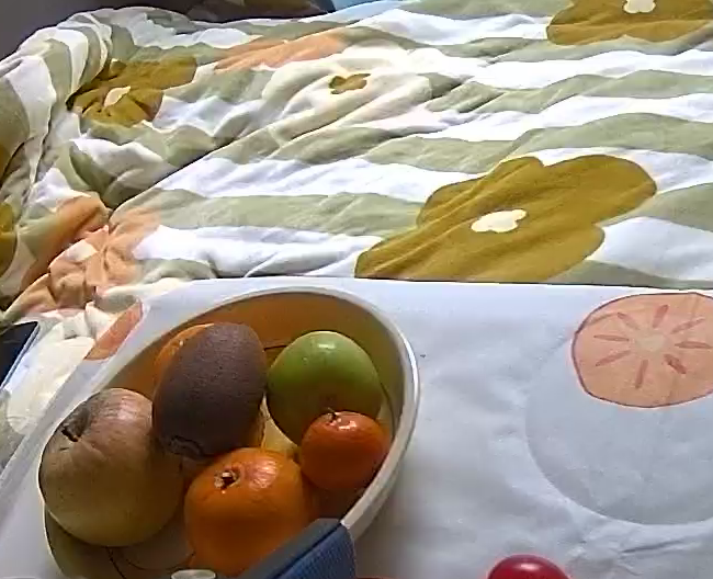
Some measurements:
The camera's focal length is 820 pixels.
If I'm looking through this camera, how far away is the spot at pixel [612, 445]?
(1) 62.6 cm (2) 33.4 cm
(2)
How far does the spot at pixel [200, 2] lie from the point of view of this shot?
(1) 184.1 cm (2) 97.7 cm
(1)
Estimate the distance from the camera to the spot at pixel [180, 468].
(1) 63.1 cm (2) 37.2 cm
(2)
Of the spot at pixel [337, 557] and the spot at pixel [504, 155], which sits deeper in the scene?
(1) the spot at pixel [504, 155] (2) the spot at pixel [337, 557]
(1)
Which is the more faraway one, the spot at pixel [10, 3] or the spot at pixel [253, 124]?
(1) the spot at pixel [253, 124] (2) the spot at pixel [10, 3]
(2)
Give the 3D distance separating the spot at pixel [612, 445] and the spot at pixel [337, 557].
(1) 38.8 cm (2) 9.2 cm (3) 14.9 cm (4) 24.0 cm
(4)
